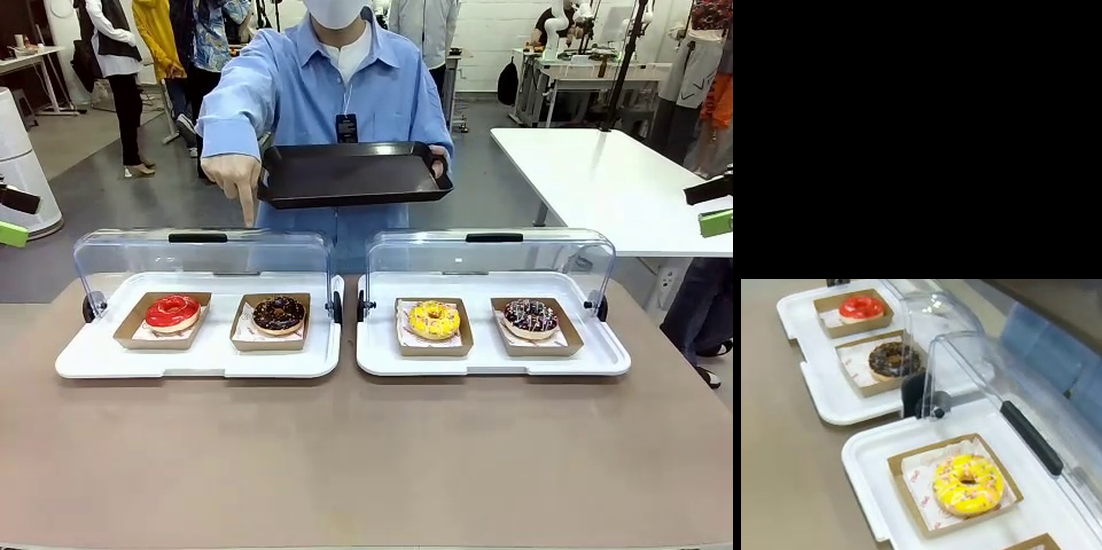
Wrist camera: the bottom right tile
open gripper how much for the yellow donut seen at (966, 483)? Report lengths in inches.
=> 3.5in.
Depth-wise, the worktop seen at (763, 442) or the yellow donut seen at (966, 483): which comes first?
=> The yellow donut.
